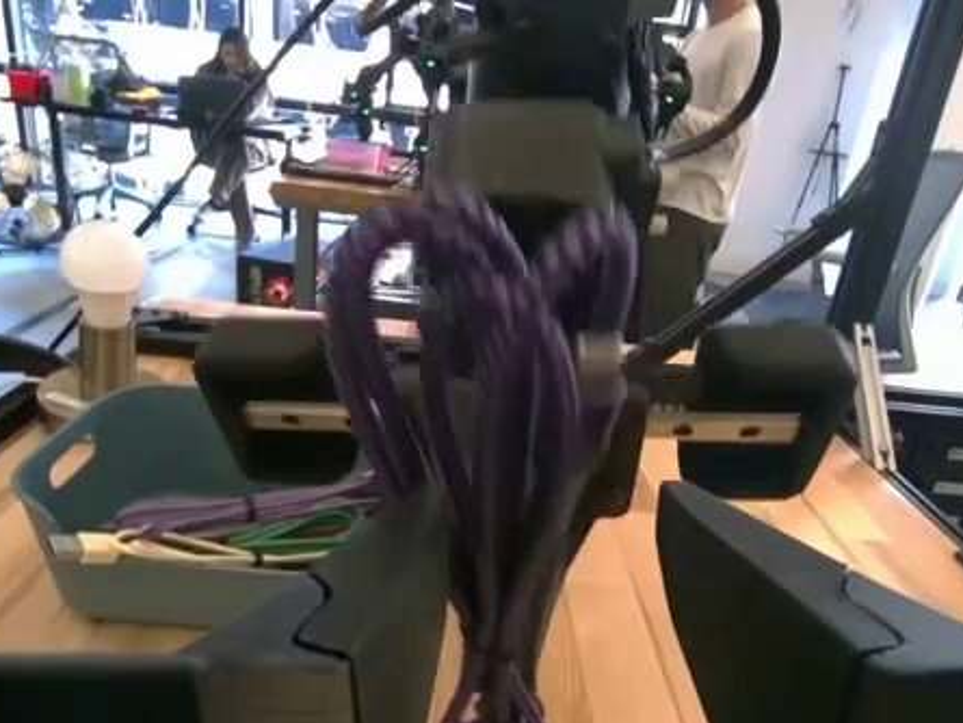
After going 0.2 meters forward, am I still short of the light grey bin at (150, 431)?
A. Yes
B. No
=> A.
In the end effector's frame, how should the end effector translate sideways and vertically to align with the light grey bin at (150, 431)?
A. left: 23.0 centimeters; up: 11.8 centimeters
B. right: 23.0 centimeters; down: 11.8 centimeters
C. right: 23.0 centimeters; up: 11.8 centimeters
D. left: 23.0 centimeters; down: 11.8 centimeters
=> D.
